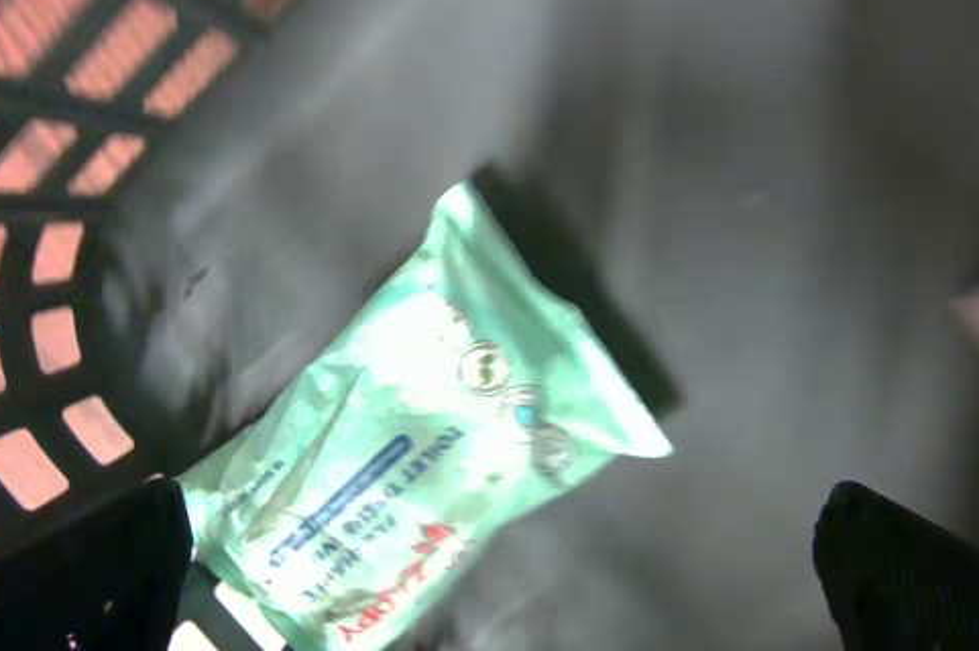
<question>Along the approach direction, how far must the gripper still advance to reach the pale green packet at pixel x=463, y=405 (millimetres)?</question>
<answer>The along-axis distance from the fingertips to the pale green packet at pixel x=463, y=405 works out to 66 mm.</answer>
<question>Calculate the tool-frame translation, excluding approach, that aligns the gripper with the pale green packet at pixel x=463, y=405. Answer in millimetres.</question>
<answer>In the gripper's own frame, pointing the fingers straight at the pale green packet at pixel x=463, y=405 calls for a shift of 8 mm left and 29 mm down.</answer>
